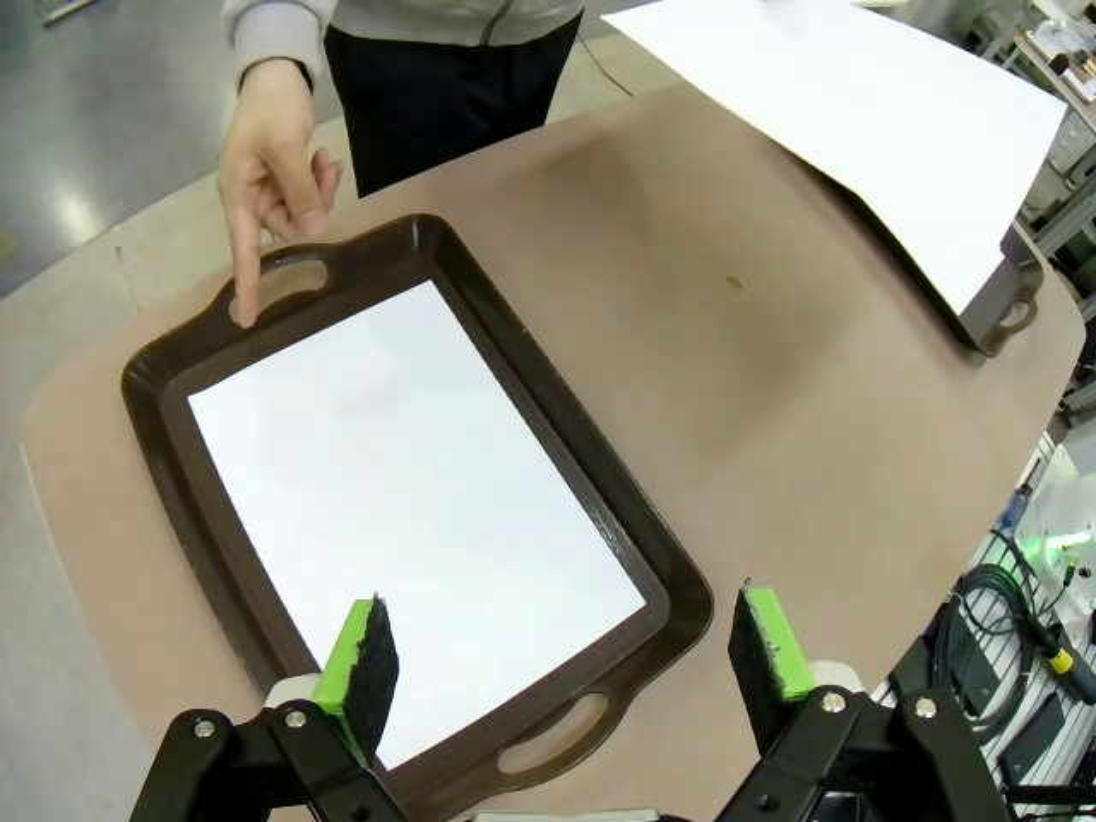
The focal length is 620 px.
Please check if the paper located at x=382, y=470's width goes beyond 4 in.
yes
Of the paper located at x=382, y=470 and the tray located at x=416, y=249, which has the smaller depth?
the paper
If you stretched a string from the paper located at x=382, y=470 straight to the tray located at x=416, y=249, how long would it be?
18.6 cm
